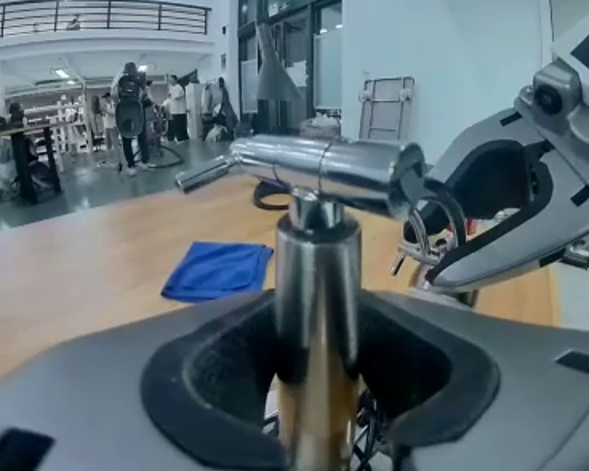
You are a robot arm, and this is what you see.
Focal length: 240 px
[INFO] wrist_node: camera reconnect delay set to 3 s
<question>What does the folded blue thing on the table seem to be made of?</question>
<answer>Soft cloth or fabric</answer>
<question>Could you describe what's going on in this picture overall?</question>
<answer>A shiny, faucet-like object stands in front of the camera between the gripper's jaws, with a light wood-coloured table and a folded blue item beyond it. Another grey and black gripper reaches in from the right. In the background is a large room with several people and a railing above.</answer>
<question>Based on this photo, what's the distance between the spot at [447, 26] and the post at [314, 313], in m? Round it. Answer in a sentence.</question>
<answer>The segment joining the spot at [447, 26] and the post at [314, 313] has a length of 2.9 m.</answer>
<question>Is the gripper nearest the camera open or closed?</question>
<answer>Partly open, with its jaws around a shiny upright piece</answer>
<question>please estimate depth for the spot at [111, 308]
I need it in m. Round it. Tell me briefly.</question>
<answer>The spot at [111, 308] sits 0.3 m from the camera.</answer>
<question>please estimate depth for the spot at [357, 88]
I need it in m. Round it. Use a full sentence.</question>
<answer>The distance between the camera and the spot at [357, 88] comes out to 2.5 m.</answer>
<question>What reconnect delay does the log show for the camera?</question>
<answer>The log shows a camera reconnect delay of 3 s.</answer>
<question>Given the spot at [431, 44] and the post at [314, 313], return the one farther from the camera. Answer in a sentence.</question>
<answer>In this photo, of the spot at [431, 44] and the post at [314, 313], the more distant one is the spot at [431, 44].</answer>
